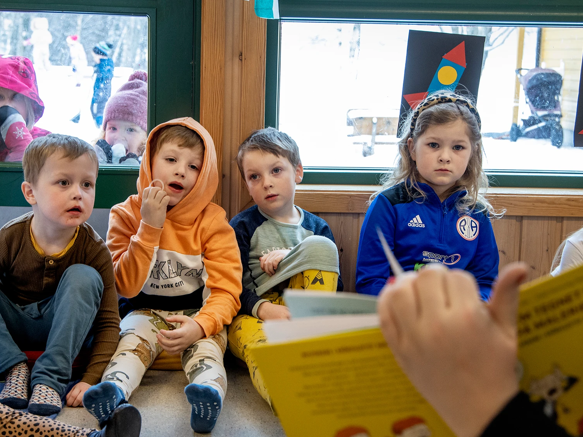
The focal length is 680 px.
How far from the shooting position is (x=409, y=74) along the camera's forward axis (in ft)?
7.42

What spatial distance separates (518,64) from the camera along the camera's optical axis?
7.61ft

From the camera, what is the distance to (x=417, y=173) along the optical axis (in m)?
2.07

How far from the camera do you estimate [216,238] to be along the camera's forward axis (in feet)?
6.28

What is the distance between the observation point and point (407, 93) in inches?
89.4

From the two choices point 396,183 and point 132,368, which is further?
point 396,183

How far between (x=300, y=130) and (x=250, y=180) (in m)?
0.38

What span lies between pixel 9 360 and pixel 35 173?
19.1 inches

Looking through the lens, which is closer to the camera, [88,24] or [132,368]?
[132,368]

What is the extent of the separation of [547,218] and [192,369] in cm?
129

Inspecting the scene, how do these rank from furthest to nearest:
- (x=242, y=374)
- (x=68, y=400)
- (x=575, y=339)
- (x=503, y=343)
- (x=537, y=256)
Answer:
(x=537, y=256) → (x=242, y=374) → (x=68, y=400) → (x=575, y=339) → (x=503, y=343)

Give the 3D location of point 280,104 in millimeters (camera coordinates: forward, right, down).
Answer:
(2262, -37, -378)

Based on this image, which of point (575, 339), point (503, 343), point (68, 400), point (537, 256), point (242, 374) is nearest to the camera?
point (503, 343)

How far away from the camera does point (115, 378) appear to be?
1.59m

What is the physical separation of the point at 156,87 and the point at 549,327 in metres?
1.77

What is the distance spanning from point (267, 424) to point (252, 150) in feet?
2.63

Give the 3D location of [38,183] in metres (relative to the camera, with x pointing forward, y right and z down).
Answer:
(1.73, -0.66, -0.09)

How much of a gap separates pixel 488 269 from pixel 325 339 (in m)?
1.50

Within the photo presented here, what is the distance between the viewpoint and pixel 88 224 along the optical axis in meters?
1.91

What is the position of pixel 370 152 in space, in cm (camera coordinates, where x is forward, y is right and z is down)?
(234, 27, -22)

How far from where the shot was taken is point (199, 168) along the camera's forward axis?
1927 millimetres

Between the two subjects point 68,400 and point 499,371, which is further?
point 68,400

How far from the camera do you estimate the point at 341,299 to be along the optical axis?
61 cm
